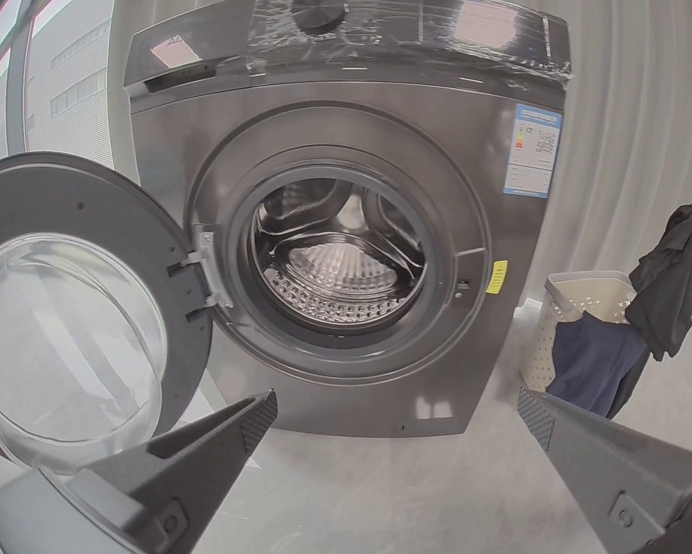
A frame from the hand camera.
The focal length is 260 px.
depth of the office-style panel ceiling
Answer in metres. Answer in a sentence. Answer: I don't see the office-style panel ceiling anywhere in the frame.
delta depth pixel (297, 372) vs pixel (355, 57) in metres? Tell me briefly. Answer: Estimated 0.268 m.
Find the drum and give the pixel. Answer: (337, 255)
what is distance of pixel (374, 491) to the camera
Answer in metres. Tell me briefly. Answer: Close to 0.477 m.
